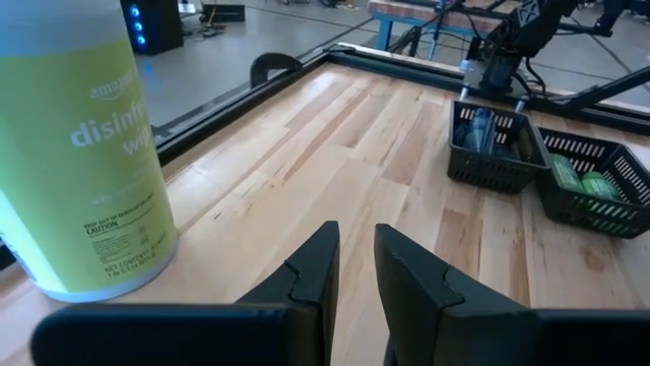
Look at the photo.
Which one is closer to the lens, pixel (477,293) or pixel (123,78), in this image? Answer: Pixel (477,293)
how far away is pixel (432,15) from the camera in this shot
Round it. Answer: 158cm
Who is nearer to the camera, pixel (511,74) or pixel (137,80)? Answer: Pixel (137,80)
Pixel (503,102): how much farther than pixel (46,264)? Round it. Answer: 43cm
